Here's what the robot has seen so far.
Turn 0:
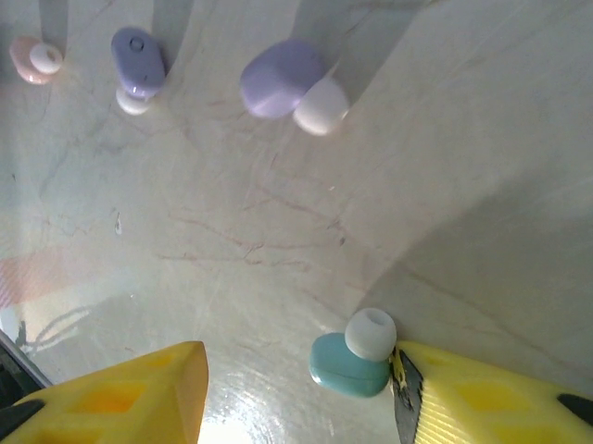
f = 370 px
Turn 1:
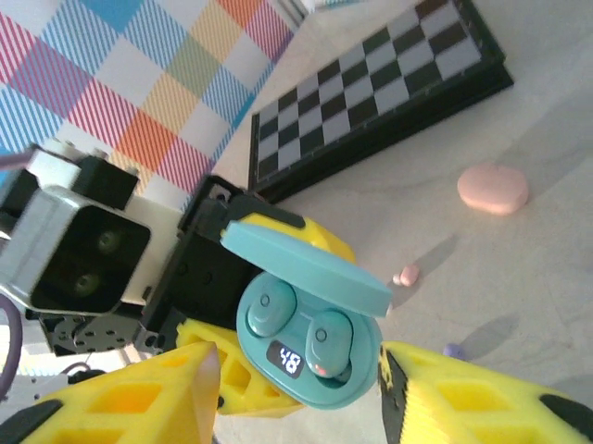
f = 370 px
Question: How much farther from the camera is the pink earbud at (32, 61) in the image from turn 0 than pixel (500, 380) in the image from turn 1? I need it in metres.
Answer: 0.094

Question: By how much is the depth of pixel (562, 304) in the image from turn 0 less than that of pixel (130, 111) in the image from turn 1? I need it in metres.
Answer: 0.597

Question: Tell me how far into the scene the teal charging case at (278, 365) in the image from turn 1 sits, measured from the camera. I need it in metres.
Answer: 0.130

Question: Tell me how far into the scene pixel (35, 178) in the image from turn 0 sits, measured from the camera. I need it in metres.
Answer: 0.222

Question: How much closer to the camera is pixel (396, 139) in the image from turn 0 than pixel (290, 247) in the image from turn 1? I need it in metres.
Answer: 0.022

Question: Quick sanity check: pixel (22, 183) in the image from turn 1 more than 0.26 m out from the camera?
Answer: Nope.

